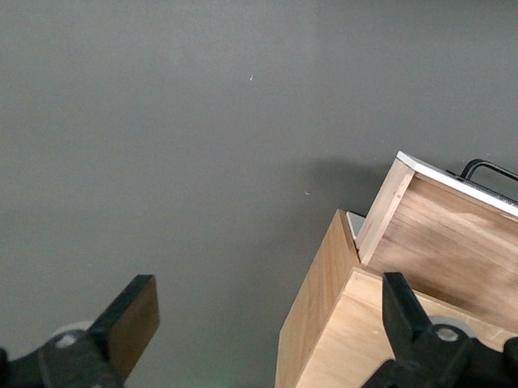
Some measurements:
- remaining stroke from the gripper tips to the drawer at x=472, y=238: 13.5 inches
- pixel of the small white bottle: not in the image
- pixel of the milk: milk not visible
